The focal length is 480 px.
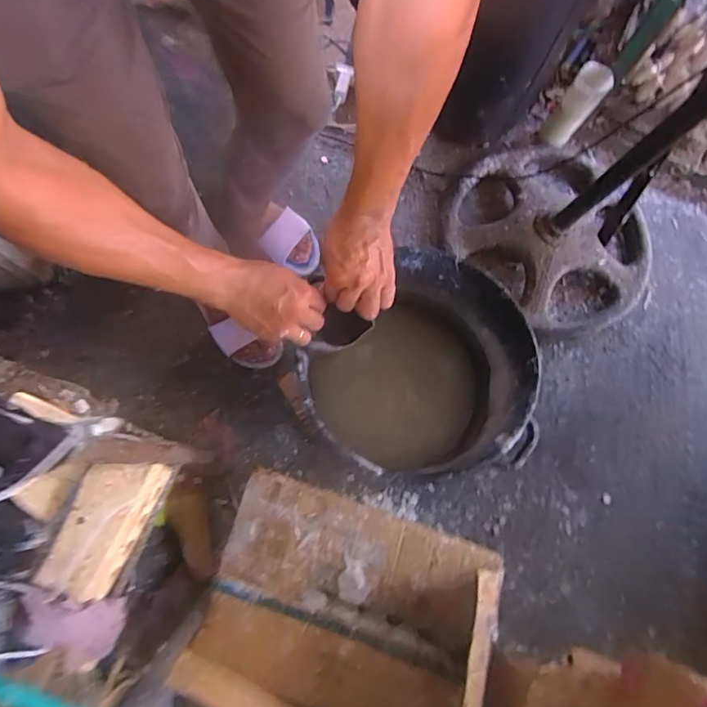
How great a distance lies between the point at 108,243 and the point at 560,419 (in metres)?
0.94

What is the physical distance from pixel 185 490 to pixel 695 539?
1014 millimetres

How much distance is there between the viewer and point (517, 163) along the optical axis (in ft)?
3.82

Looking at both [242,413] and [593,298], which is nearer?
[242,413]

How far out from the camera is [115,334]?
1.07 meters

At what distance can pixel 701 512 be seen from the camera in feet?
3.38

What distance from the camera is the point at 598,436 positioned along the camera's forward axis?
3.518 feet

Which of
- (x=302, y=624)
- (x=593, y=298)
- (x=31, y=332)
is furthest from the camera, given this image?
(x=593, y=298)

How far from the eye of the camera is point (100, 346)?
3.417ft

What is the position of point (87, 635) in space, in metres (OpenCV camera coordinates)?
(-0.336, 0.352, 0.605)

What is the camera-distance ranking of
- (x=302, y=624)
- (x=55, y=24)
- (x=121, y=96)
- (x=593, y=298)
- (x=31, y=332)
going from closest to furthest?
(x=55, y=24)
(x=121, y=96)
(x=302, y=624)
(x=31, y=332)
(x=593, y=298)

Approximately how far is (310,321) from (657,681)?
737 millimetres

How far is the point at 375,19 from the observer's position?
366 millimetres

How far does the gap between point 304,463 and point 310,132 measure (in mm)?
636

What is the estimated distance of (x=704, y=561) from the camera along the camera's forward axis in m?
1.01

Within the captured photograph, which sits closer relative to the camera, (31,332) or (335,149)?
(31,332)

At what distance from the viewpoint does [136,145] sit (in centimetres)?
51.1

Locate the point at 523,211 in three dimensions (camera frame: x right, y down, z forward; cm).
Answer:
(38.4, -32.8, 110.0)

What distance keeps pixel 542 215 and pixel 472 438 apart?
0.53 m

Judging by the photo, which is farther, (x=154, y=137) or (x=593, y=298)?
(x=593, y=298)

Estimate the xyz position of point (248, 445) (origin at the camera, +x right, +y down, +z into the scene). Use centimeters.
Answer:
(-22.0, 18.9, 99.7)

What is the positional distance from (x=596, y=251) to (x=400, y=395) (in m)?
0.55

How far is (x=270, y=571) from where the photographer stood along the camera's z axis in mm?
820
